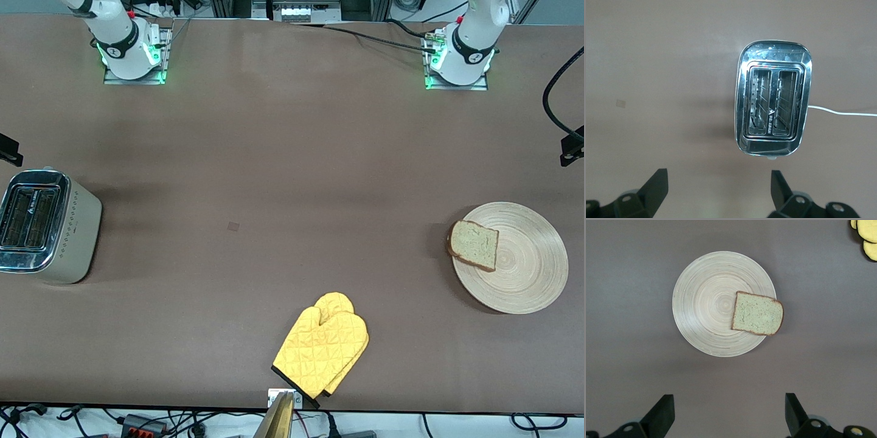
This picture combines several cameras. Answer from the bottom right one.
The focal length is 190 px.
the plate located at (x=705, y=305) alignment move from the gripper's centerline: 10.4 cm left, 9.1 cm up
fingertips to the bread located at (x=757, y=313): 38.0 cm
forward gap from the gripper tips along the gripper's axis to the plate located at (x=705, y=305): 41.1 cm
